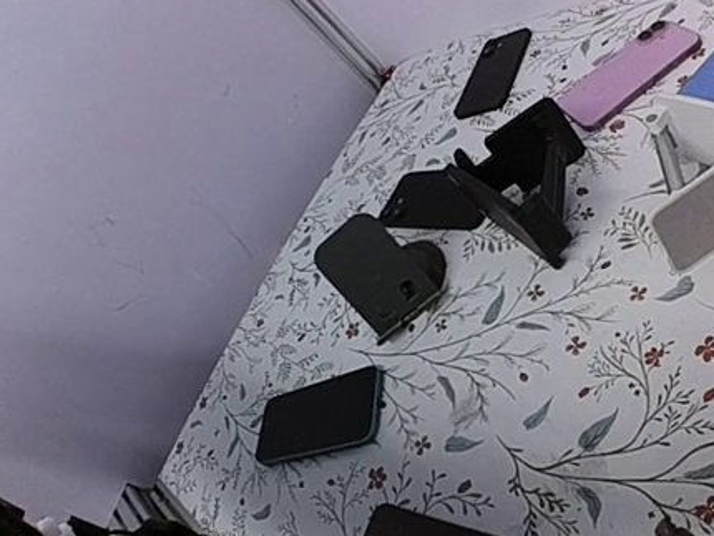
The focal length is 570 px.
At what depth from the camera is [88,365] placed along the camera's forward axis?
671mm

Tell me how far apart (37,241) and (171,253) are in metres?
0.184

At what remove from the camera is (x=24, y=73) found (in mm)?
599

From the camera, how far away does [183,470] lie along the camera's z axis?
615mm

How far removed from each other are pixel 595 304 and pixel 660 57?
0.256 meters

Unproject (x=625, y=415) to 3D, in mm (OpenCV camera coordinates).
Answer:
(157, 87, 299)

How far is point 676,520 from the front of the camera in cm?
24.1

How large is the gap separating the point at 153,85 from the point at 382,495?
59.4 centimetres

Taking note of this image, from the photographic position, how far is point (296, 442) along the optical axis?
1.593 ft

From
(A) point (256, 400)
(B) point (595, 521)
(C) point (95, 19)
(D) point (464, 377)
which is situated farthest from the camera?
(C) point (95, 19)

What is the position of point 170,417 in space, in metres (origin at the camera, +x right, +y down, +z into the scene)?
(-0.261, 0.203, 0.737)

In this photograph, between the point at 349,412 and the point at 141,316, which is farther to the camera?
the point at 141,316

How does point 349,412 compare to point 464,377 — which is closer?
point 464,377

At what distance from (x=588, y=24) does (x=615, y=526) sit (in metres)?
0.527

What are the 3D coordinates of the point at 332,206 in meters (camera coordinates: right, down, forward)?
(-0.031, -0.078, 0.722)

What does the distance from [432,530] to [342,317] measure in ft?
0.856

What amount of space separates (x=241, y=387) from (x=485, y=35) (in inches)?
21.73

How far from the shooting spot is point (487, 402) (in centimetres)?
37.9

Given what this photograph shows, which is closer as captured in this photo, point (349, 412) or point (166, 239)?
point (349, 412)

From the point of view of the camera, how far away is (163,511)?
61.2cm

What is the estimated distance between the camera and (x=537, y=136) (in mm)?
430

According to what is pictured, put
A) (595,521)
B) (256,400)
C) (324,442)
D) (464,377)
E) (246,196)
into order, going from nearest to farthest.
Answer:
(595,521) < (464,377) < (324,442) < (256,400) < (246,196)

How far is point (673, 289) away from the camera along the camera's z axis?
1.054 feet
